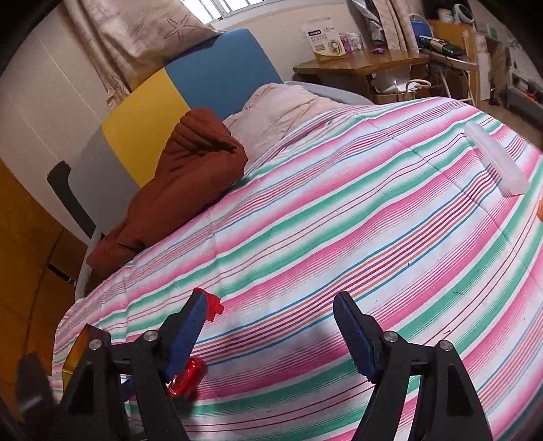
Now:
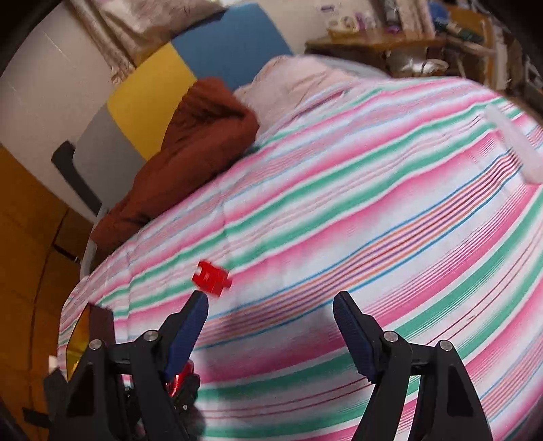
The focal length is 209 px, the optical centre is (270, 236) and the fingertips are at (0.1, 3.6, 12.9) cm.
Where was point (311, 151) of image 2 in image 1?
[296, 182]
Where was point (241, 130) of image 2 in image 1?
[231, 163]
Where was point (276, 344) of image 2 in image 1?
[266, 363]
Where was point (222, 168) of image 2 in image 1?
[213, 200]
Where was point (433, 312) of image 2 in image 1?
[414, 325]
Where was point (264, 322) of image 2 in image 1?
[254, 344]
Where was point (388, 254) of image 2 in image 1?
[367, 278]
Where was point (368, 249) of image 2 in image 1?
[349, 274]
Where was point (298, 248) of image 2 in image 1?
[284, 276]
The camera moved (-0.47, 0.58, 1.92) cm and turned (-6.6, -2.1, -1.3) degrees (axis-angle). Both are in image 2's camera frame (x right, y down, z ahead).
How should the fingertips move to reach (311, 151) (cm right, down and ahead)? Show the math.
Same point in image 1: (296, 182)
Lens distortion: small
With the camera's turn undone = (296, 182) rotated by (6.6, 2.1, 1.3) degrees = (307, 156)
Shift in y = 156 - 151 = 5 px, too small to triangulate
Depth by eye: about 26.1 cm
Right of the camera: about 5.6 cm
Down from the camera: about -11.5 cm
From the fingertips = (right, down, depth) - fingertips = (5.6, -11.5, 26.1) - (0.1, 3.6, 12.9) = (5.5, -15.1, 13.2) cm
Would the fingertips close on that exact spot? no
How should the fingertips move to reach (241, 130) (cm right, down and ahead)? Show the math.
Same point in image 1: (231, 163)
Lens distortion: too large to triangulate
Depth by eye: about 26.9 cm
Right of the camera: about -4.0 cm
Down from the camera: about -15.2 cm
From the fingertips = (right, down, depth) - fingertips = (-4.0, -15.2, 26.9) - (0.1, 3.6, 12.9) = (-4.1, -18.8, 14.0) cm
Would the fingertips close on that exact spot? no
